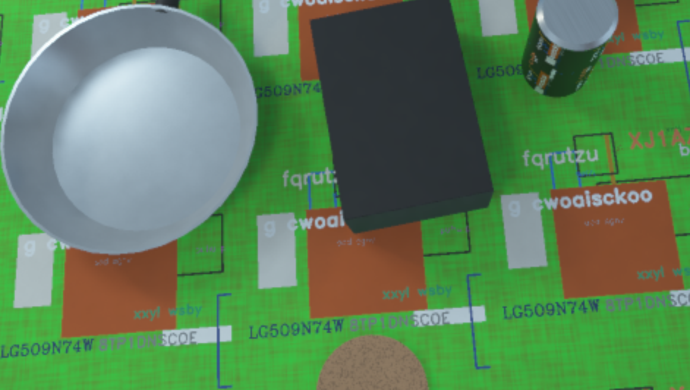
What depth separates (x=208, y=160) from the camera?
695 mm

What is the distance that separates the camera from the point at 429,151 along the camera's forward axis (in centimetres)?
59.3

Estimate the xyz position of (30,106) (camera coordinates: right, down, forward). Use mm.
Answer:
(-300, -86, 702)

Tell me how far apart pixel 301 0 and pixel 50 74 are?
0.253 metres

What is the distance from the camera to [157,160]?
702mm

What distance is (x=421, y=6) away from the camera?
0.620 metres

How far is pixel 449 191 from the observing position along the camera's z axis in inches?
23.00

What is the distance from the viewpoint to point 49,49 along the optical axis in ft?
2.289

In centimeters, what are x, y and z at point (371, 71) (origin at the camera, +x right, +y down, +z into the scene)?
(2.3, -10.8, 61.4)

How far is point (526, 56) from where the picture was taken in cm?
63.6

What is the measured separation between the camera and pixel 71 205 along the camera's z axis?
2.296 feet
